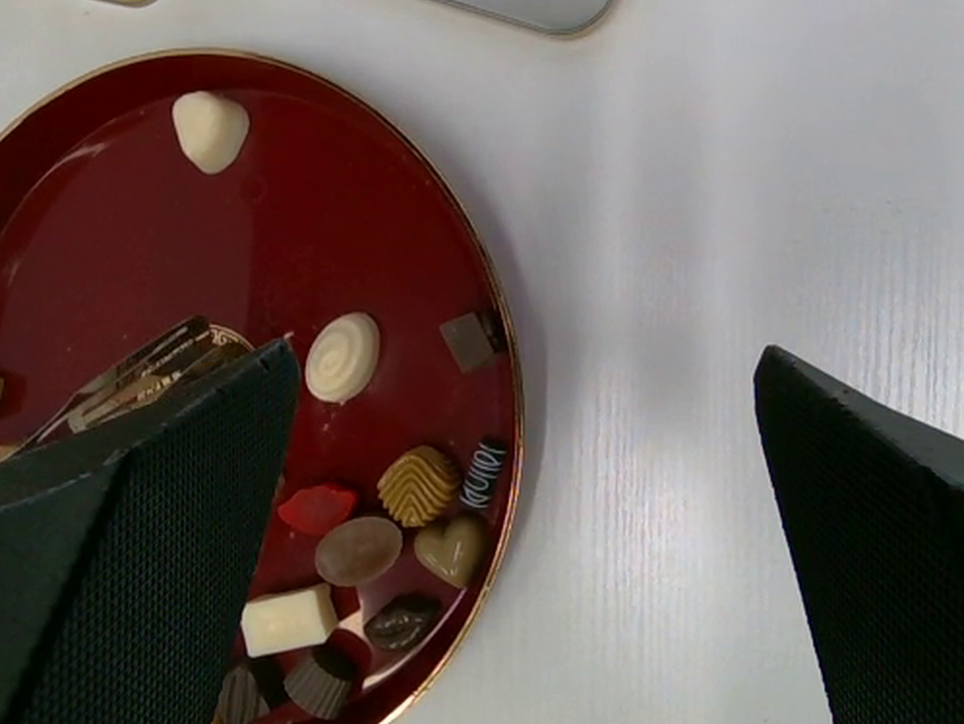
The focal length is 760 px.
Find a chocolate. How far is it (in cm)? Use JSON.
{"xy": [407, 620], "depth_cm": 29.5}
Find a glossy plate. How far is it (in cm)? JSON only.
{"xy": [84, 235], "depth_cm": 35.2}
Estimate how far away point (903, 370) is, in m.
0.271
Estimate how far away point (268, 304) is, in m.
0.327
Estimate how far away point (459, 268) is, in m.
0.306
